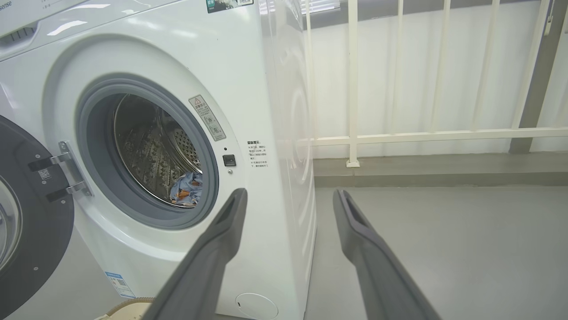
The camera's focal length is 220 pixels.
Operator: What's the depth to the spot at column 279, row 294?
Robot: 494 mm
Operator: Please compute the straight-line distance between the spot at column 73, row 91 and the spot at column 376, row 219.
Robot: 1006 mm
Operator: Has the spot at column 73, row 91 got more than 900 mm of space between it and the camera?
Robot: No
